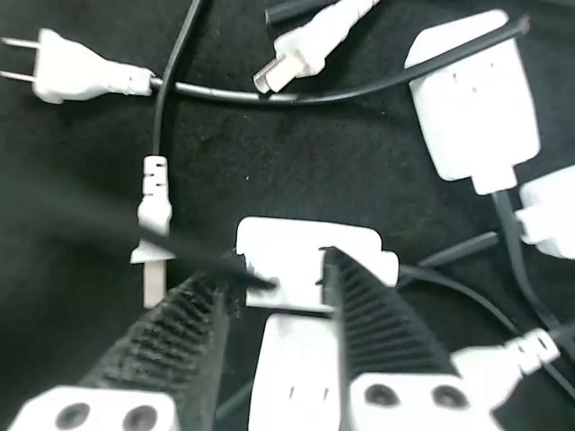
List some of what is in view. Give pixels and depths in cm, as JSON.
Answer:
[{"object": "white block", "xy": [360, 247], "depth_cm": 13.5}]

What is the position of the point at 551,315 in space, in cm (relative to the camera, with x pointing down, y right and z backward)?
(3.9, 9.9, -15.0)

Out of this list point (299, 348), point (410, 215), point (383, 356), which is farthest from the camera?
point (410, 215)

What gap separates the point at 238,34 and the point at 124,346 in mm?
117

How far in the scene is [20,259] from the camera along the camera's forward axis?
161 millimetres

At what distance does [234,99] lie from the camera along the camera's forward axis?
0.503ft

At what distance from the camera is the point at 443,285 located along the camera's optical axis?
15.2 centimetres

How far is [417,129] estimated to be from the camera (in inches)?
5.96

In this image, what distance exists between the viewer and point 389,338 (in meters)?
0.09

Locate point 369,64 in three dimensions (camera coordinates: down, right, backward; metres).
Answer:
(-0.054, 0.032, -0.152)

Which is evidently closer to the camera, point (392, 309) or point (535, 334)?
point (392, 309)

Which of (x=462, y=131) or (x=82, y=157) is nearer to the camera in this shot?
(x=462, y=131)

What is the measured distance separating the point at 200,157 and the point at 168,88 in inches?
1.10

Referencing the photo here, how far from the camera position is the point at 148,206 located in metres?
0.14

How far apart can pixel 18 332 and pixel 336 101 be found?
0.15m

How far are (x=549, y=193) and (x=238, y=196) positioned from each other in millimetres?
107

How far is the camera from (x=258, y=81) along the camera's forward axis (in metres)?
0.14

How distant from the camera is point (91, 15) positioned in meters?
0.16
